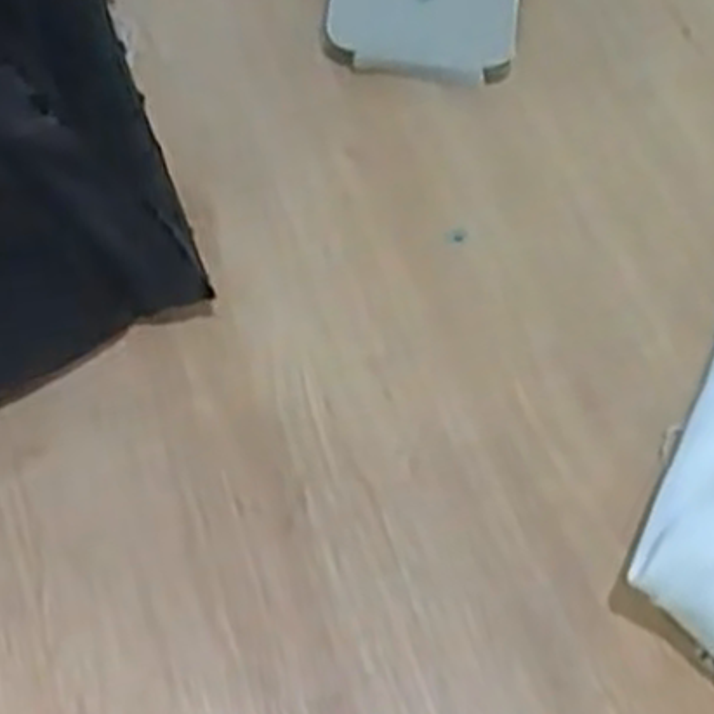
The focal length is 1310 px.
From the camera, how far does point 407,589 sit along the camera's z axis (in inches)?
16.57

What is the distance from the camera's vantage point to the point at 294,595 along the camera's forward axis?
1.368 feet

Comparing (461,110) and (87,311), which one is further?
(461,110)

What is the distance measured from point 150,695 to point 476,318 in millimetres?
171

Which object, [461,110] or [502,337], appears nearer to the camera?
[502,337]

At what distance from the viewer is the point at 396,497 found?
1.424 ft

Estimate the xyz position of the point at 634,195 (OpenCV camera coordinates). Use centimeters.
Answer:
(10.7, -6.2, 50.3)

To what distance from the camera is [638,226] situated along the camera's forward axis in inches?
19.62

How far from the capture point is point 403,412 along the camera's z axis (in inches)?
17.68

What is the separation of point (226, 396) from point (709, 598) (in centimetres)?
16.9

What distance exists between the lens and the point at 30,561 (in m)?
0.42

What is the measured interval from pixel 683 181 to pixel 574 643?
0.626 ft

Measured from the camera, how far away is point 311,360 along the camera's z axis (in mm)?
457

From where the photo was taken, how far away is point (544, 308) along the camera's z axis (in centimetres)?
47.5

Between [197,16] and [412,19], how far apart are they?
87 mm

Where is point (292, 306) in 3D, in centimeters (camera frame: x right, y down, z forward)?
(-2.3, -1.8, 46.8)

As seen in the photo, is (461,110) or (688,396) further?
(461,110)

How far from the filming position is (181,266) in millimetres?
442

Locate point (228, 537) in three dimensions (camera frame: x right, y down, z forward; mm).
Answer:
(-41, 57, 424)

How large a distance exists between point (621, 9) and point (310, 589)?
0.28 meters

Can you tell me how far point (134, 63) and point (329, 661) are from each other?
245 millimetres
